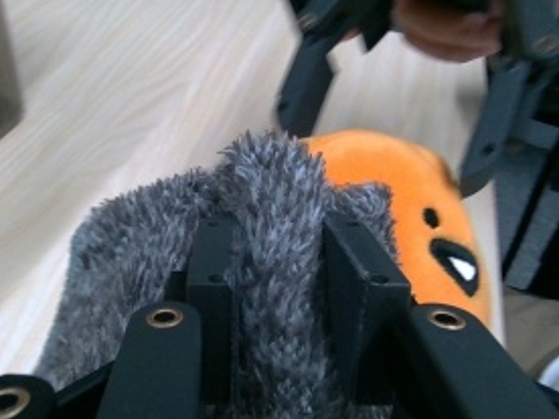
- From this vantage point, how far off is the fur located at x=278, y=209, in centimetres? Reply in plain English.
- Depth: 10.2 cm.
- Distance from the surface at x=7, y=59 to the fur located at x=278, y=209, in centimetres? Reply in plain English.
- Straight line: 24.8 cm.
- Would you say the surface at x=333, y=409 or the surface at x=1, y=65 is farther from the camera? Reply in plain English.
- My answer is the surface at x=1, y=65.
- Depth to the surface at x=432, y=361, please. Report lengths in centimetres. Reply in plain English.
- It's about 6.4 cm away.
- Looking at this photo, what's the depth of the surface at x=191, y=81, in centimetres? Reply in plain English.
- 34.7 cm, roughly.
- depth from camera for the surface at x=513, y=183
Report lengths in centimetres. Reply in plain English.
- It's about 139.5 cm away.
